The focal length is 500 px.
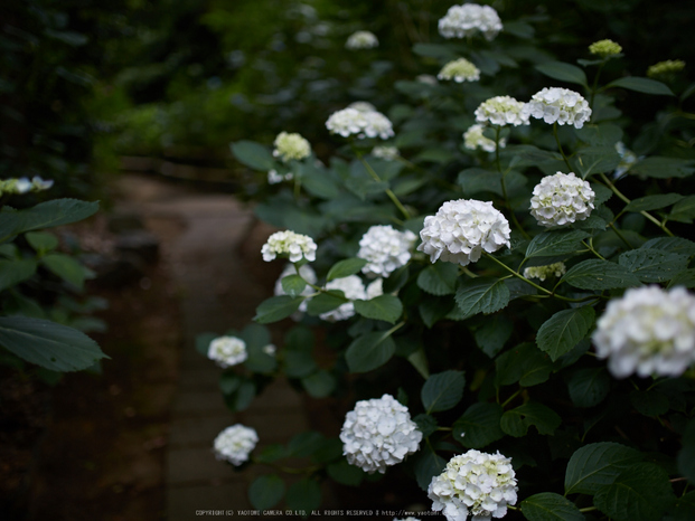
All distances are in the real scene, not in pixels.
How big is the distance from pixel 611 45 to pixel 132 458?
2400 millimetres

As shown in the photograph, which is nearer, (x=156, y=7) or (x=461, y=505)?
(x=461, y=505)

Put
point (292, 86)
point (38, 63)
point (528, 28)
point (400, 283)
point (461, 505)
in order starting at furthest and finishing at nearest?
point (292, 86), point (38, 63), point (528, 28), point (400, 283), point (461, 505)

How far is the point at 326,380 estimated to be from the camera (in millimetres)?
1535

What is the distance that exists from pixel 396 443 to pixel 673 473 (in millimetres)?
496

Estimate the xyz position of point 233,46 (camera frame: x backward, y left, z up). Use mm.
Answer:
(-6657, 1512, 2837)

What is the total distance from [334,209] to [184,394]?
1.73 metres

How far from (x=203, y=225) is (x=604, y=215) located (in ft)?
18.8

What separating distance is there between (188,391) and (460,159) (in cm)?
198

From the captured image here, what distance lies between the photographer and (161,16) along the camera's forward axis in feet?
17.8

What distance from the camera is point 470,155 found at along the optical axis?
1.63 m

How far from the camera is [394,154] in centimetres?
173

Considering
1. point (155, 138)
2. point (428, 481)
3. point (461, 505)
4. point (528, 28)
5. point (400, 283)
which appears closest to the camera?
point (461, 505)

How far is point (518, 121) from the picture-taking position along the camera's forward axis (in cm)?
111

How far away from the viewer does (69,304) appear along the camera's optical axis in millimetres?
2001

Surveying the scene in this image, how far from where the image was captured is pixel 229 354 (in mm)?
1577

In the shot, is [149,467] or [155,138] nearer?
[149,467]

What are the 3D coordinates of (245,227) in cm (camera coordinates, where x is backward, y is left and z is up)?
(-569, 115, 37)

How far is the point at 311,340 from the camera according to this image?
1.63m

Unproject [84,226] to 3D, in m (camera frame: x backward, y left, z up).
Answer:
(-4.46, 2.34, 0.30)

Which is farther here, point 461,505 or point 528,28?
point 528,28

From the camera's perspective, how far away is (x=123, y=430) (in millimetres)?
2450

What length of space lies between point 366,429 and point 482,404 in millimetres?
253
